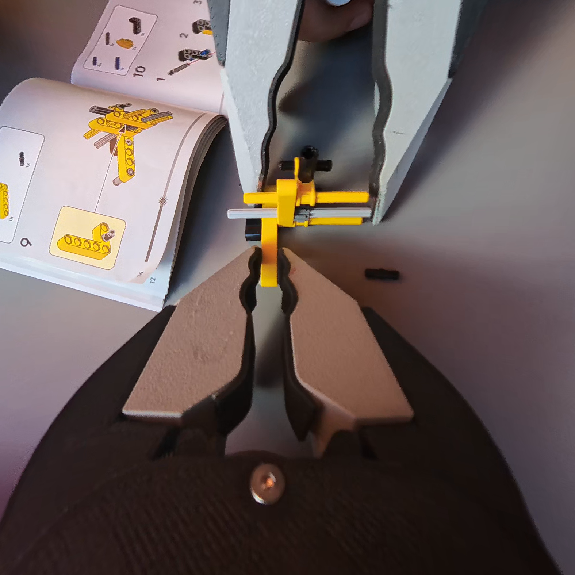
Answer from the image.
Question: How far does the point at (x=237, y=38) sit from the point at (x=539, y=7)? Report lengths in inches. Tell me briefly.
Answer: approx 8.5 inches

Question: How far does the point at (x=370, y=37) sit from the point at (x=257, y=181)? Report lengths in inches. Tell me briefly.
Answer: approx 5.3 inches

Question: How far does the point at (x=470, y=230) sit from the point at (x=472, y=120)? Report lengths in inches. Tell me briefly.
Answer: approx 2.7 inches

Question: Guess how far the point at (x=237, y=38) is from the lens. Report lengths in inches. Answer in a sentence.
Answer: Its depth is about 4.3 inches.

